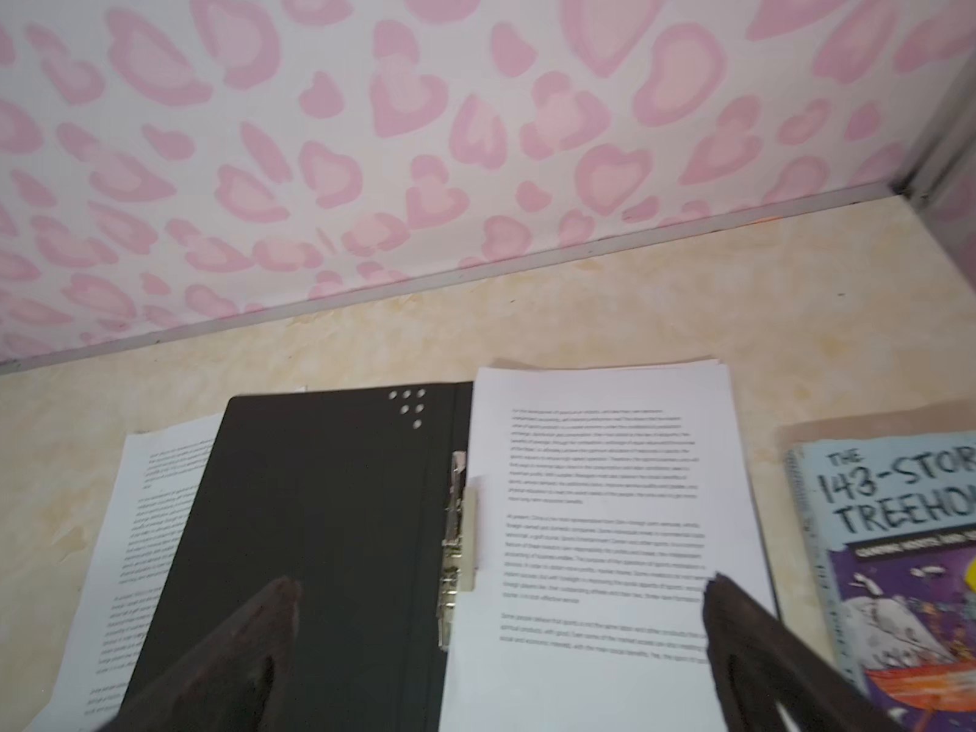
### Suppose the folder at (331, 501) was accidentally set down in the colourful paperback book at (945, 527)'s spot. To return it, should it go left or right in this view? Format: JSON
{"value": "left"}

### A guess about which side of the folder at (331, 501) the colourful paperback book at (945, 527) is on turned out incorrect. Which side was guessed, right or left? Format: JSON
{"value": "left"}

### If someone wrongly assumed the folder at (331, 501) and the colourful paperback book at (945, 527) were equally far from the camera, would they overestimate or underestimate how big the colourful paperback book at (945, 527) is compared with the folder at (331, 501)? Format: JSON
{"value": "overestimate"}

### Suppose a depth-based mist overlay is applied to the picture. Which of the folder at (331, 501) or the colourful paperback book at (945, 527) would be hidden less by the mist? Format: JSON
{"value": "the colourful paperback book"}

